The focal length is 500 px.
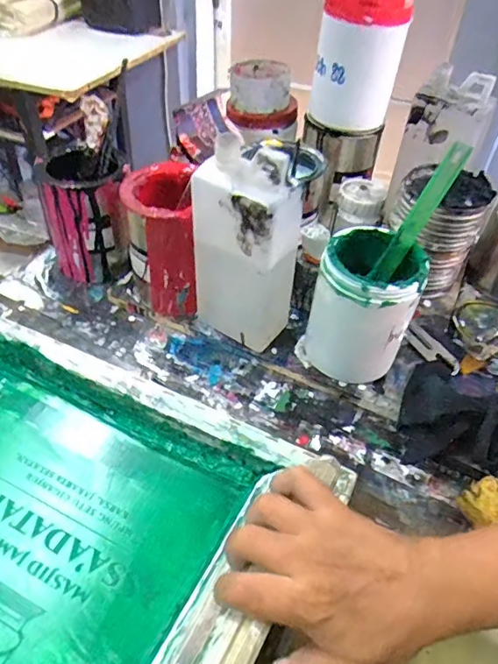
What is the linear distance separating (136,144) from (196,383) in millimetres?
1696

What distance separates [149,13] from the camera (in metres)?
1.714

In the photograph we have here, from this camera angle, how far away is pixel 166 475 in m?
0.465

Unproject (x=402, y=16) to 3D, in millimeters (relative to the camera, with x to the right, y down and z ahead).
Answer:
(174, -357, 564)

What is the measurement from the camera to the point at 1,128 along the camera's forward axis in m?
1.515

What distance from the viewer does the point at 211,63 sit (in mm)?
1990

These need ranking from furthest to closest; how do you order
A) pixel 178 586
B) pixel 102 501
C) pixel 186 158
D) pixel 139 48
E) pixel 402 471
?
pixel 139 48
pixel 186 158
pixel 402 471
pixel 102 501
pixel 178 586

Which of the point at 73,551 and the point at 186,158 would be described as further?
the point at 186,158

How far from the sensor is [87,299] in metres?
0.638

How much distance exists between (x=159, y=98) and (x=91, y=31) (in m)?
0.316

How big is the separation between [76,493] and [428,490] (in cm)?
32.9

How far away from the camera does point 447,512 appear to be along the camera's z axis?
46.4 centimetres

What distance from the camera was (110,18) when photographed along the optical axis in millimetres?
1733

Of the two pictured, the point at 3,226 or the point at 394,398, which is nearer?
the point at 394,398

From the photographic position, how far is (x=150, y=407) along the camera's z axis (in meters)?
0.481

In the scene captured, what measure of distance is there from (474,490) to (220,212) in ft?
1.120

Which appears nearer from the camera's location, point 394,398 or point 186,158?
point 394,398

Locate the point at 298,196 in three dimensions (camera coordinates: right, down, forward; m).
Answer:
(0.045, -0.123, 0.452)

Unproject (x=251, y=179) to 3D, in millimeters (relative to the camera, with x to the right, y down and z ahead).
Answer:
(2, -140, 456)

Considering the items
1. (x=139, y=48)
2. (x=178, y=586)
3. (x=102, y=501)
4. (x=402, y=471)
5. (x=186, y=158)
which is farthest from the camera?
(x=139, y=48)

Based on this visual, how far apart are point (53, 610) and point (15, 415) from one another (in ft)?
0.645

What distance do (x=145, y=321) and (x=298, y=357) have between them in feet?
0.641

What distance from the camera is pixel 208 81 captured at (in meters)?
2.019
